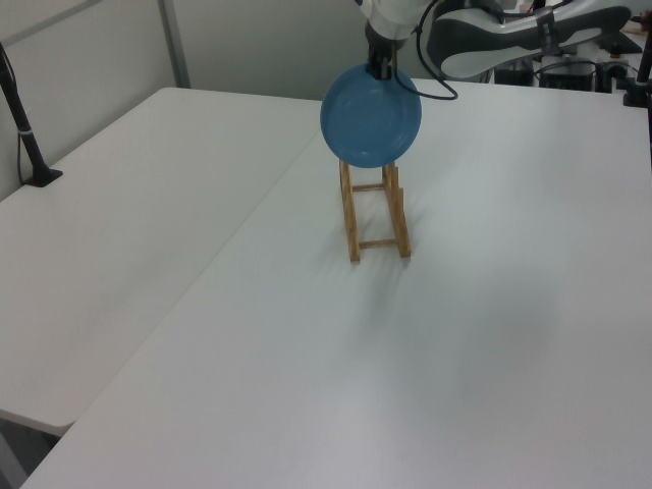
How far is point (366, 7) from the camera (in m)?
0.96
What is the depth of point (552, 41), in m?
0.82
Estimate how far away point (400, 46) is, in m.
1.03
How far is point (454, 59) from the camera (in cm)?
85.9
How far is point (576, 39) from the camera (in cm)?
82.2
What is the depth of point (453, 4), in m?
0.86
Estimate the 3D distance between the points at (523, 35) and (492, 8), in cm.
6.5
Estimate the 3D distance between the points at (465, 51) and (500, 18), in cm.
7.9
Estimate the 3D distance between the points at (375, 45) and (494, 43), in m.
0.25
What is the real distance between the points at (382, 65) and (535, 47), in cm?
29.6
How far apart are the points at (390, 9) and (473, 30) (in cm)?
14.0
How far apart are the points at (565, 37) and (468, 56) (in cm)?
12.6
